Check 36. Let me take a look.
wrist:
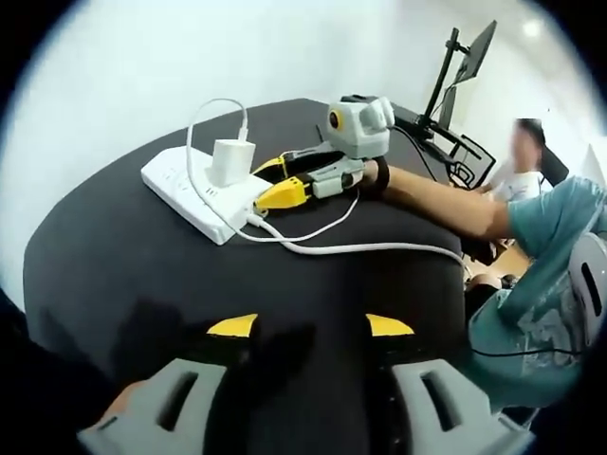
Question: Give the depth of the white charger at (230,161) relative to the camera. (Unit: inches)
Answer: 7.6 inches

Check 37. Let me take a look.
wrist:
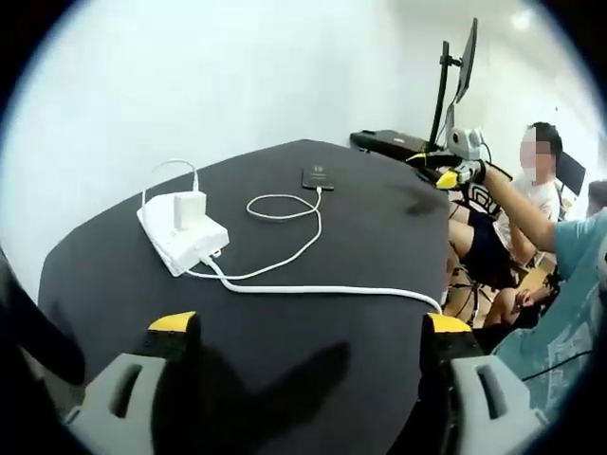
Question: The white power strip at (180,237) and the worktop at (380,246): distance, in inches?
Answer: 11.8 inches

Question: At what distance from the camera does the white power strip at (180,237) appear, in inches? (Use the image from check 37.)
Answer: 9.4 inches

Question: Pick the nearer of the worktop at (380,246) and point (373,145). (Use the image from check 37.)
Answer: the worktop at (380,246)

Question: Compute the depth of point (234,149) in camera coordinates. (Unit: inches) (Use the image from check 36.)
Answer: 7.4 inches

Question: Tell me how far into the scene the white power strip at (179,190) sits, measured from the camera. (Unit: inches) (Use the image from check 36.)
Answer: 8.0 inches

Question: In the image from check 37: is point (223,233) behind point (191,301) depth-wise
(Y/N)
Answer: Y

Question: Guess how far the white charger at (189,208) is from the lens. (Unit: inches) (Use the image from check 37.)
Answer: 9.4 inches

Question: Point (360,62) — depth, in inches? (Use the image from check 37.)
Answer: 37.5 inches

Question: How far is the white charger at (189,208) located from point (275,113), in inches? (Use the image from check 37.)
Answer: 25.1 inches

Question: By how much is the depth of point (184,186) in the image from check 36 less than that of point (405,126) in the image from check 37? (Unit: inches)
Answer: 65.8 inches

